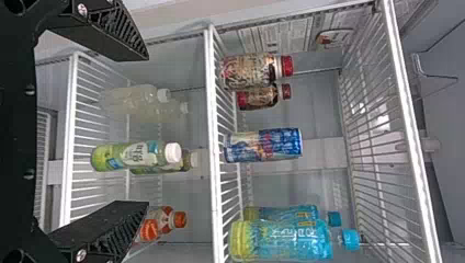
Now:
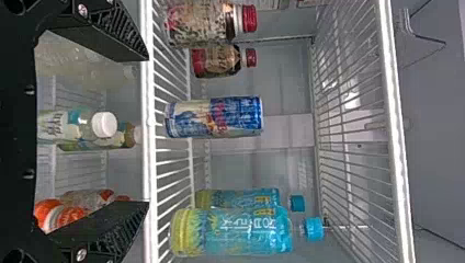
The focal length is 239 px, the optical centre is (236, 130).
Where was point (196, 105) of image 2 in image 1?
[248, 136]
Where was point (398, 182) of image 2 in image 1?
[421, 197]
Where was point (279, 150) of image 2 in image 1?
[314, 171]
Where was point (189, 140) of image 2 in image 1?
[237, 164]
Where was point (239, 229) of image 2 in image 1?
[286, 237]
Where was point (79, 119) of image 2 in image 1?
[156, 149]
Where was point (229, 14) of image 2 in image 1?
[271, 65]
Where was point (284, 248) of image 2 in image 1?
[326, 254]
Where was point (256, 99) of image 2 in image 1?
[295, 129]
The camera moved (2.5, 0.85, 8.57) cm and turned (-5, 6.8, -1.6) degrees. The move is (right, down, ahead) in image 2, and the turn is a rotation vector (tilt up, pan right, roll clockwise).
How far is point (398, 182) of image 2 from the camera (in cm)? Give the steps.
Match in image 1: (421, 197)
Lens distortion: small
Corrected for the turn = (421, 197) rotated by (5, -6.8, 1.6) degrees = (375, 175)
Shift in x = 375 - 398 = -23 px
Pixels from centre = 375 - 236 = 139 px
Depth = (focal length · move right - pixels from centre · move ahead) / shift = (239 · 2.5 - 139 · 8.57) / (-23) = (597.5 - 1191.23) / (-23) = -593.73 / (-23) = 25.8 cm
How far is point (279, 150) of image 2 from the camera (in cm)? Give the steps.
Match in image 1: (314, 171)
Lens distortion: small
Corrected for the turn = (314, 171) rotated by (5, -6.8, 1.6) degrees = (282, 151)
Shift in x = 282 - 279 = 3 px, too small to triangulate
Depth ≈ 61.3 cm
